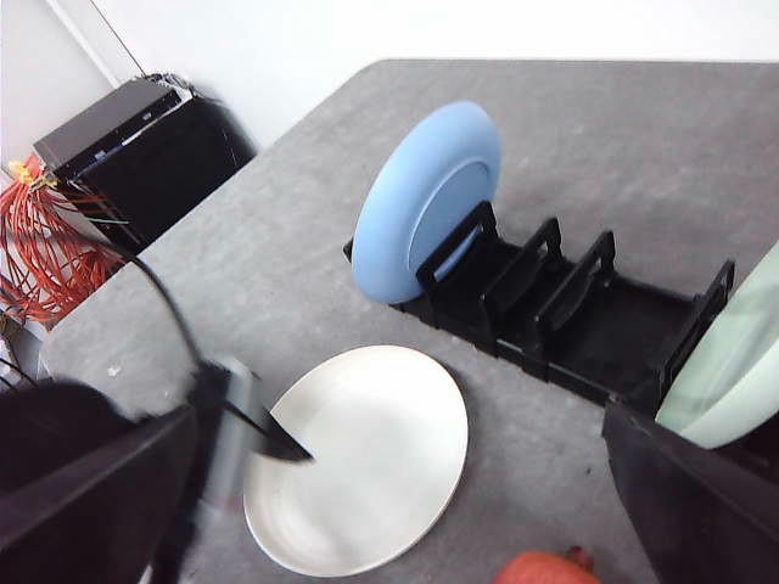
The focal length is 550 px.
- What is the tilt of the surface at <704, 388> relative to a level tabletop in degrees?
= 4
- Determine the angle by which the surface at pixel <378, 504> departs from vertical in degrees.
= 86
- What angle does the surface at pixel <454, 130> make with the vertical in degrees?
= 19
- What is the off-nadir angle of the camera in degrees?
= 50
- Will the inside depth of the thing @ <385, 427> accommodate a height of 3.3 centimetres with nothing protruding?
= no
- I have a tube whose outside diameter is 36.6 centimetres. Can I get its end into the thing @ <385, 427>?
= no
